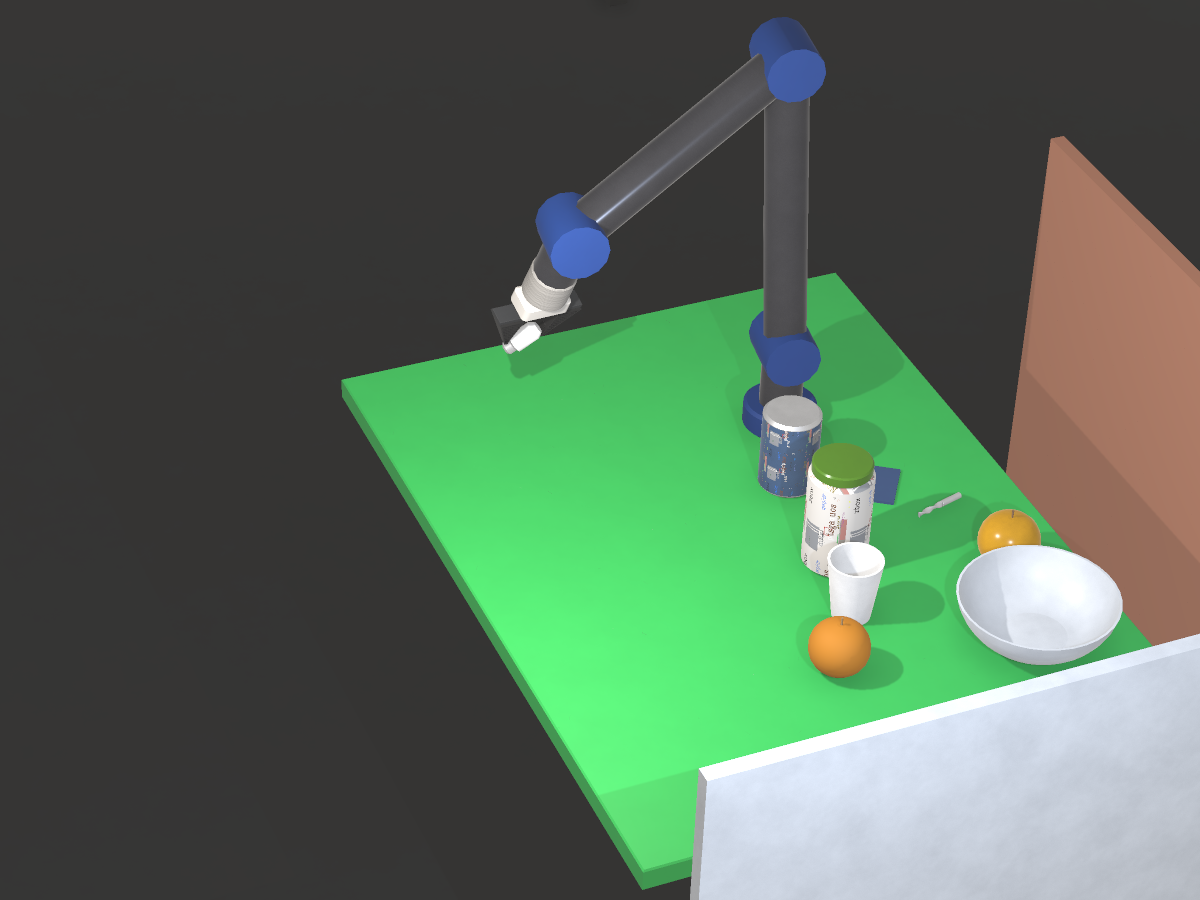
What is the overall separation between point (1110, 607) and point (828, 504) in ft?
1.156

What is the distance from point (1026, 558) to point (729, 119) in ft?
2.078

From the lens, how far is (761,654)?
3.827 m

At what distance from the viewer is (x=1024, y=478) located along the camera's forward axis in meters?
4.805

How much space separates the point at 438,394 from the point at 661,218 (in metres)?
1.791

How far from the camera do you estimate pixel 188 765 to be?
15.552 feet

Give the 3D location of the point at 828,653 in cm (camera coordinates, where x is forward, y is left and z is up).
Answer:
(375.8, -26.2, -23.4)

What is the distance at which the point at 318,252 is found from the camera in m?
5.821

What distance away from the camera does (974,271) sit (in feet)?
19.163

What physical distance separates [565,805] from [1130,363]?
3.369 ft

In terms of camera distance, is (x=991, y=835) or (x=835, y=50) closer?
(x=991, y=835)

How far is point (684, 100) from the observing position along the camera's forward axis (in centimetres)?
628.3

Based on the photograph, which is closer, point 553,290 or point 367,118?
point 553,290

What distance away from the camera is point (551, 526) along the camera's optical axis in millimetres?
4008

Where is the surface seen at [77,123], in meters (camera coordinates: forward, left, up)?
(6.144, 0.981, 0.613)

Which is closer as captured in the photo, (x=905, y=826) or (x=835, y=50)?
(x=905, y=826)

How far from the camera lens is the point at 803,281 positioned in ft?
13.264
